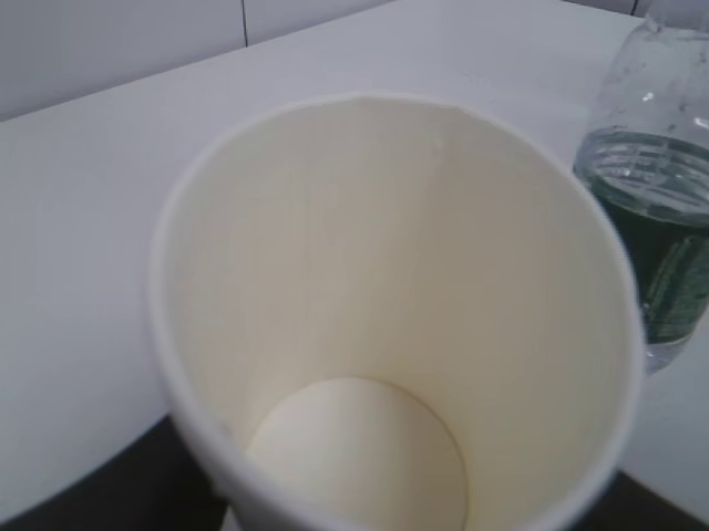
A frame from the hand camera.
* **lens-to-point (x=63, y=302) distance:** 23.6 centimetres.
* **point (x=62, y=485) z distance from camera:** 17.2 centimetres.
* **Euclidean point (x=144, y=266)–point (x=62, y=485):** 10.8 centimetres.
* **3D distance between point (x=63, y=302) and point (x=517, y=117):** 32.9 centimetres.
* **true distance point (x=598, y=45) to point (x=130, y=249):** 50.6 centimetres.
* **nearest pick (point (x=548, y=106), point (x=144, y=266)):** Point (x=144, y=266).
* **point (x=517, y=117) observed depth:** 41.4 centimetres.
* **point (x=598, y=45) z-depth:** 55.9 centimetres.
